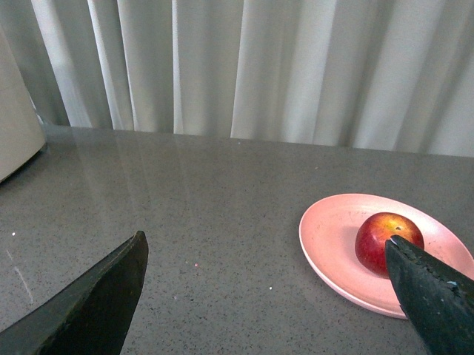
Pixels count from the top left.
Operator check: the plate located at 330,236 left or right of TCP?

right

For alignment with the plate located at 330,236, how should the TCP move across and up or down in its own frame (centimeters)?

right: 13.5 and down: 22.6

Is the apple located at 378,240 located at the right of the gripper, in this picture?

yes

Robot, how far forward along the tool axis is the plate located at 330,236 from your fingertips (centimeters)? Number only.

26.9

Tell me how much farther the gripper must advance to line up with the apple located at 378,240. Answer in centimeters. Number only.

19.9

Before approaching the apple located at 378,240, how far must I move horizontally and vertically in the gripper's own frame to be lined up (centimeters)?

right: 16.6 and down: 17.4

